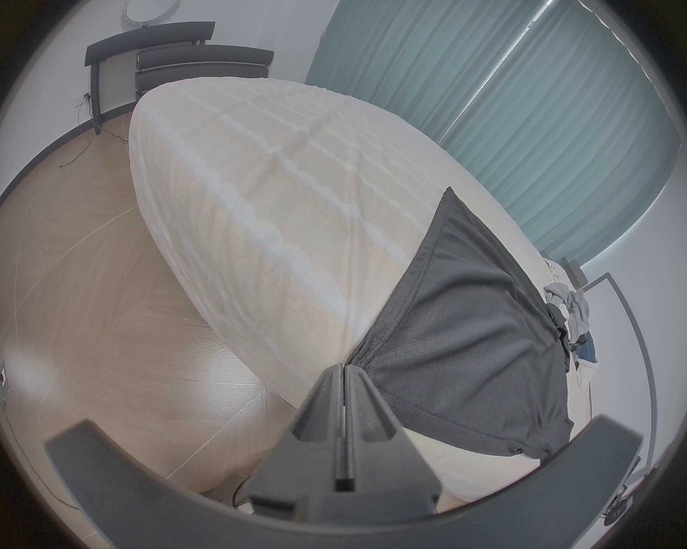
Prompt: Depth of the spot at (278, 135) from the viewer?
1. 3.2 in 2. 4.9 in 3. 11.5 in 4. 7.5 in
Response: 4

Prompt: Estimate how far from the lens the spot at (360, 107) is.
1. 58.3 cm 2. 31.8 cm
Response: 1

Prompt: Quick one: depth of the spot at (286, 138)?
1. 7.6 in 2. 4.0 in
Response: 1

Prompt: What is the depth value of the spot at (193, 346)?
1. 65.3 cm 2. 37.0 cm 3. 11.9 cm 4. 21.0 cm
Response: 2

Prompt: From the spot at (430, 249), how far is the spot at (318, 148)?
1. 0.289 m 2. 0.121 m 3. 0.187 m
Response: 3

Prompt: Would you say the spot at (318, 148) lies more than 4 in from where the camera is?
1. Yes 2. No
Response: 1

